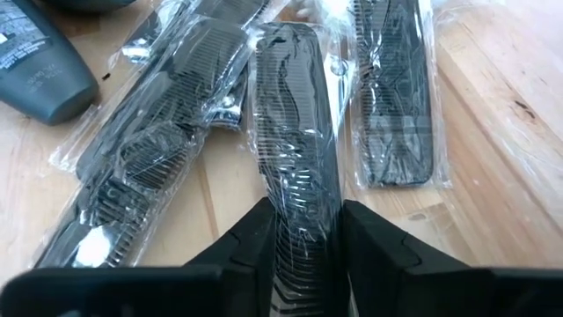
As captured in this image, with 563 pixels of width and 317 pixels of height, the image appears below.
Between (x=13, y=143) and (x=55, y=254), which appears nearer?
(x=55, y=254)

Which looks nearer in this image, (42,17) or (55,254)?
(55,254)

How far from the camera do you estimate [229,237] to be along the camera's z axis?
0.07 metres

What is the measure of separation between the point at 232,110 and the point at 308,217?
53 millimetres

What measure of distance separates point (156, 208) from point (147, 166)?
0.62 inches

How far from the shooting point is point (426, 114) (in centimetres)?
11.5

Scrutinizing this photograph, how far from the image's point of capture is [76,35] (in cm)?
15.6

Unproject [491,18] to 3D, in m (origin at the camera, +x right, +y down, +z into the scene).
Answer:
(0.103, -0.070, 0.140)

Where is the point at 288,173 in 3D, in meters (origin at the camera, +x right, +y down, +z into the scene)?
(0.003, 0.004, 0.098)

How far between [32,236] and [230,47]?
0.11m

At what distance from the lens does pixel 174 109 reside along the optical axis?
11.3cm

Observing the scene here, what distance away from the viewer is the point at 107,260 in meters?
0.10

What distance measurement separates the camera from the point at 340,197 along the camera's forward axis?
9.8cm

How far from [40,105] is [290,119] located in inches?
4.21

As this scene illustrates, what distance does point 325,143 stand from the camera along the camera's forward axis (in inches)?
4.01

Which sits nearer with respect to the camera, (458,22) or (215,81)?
(215,81)

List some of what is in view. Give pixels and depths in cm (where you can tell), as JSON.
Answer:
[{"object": "dark grey tube", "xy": [40, 71], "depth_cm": 12.2}, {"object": "clear-wrapped black comb", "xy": [295, 151]}]

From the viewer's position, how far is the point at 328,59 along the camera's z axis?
0.380ft
